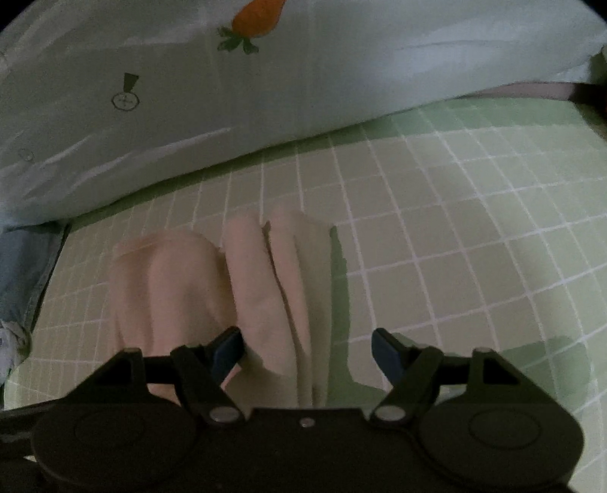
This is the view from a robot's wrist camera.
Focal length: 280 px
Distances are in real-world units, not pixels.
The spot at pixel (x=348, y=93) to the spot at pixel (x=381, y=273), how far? Roughly 8.2 inches.
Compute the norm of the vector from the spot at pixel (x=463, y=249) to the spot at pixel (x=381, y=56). Roughly 8.2 inches.
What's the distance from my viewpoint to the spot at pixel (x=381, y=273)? Roughly 7.4 inches.
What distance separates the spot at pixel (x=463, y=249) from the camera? Roughly 7.1 inches.
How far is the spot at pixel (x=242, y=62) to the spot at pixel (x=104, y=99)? Roughly 5.9 inches.
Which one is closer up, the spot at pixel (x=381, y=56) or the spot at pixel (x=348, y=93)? The spot at pixel (x=381, y=56).
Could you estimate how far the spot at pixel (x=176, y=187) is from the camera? Roughly 12.5 inches.
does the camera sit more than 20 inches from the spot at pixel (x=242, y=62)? Nope.
